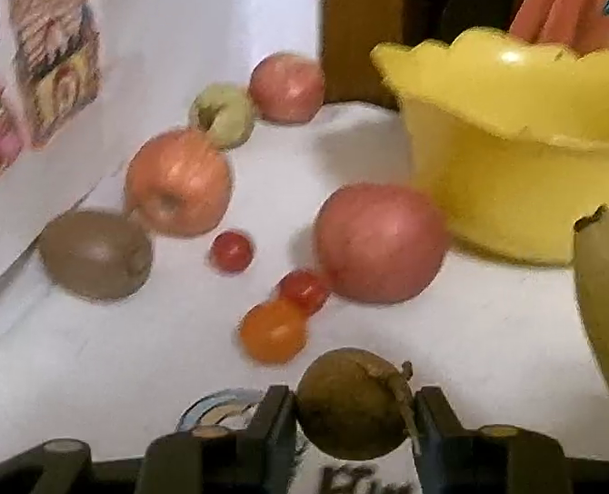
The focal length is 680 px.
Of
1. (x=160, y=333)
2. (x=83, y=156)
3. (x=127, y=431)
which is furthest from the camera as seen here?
(x=83, y=156)

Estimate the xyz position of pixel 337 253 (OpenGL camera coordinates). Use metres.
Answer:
(0.017, -0.003, -0.344)

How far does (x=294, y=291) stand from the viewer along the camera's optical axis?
343 mm

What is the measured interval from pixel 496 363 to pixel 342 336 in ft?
0.257

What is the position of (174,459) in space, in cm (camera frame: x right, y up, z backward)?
(-2.0, -3.2, -9.8)

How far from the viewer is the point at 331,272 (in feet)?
1.163

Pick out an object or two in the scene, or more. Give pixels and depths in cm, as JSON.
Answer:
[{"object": "large apple", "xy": [380, 242], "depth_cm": 33.7}, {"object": "yellow scalloped bowl", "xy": [539, 156], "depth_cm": 32.4}, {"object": "small green fruit", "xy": [223, 115], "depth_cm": 52.4}, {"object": "small brown round fruit", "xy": [353, 406], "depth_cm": 15.1}, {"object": "white table", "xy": [530, 338], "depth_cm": 33.4}, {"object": "kiwi", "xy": [95, 256], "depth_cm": 34.0}]

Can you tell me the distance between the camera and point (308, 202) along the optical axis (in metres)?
0.464

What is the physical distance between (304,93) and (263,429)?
48.2cm

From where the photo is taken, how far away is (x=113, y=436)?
0.274 meters

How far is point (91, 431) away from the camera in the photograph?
0.276m

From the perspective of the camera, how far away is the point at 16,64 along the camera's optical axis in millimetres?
310

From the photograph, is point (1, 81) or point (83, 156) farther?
point (83, 156)

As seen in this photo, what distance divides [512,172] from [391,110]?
0.328 meters

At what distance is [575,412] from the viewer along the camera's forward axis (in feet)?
0.938

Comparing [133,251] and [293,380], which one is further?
[133,251]

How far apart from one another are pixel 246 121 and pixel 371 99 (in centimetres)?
16.2

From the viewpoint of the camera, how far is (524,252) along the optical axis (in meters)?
0.377
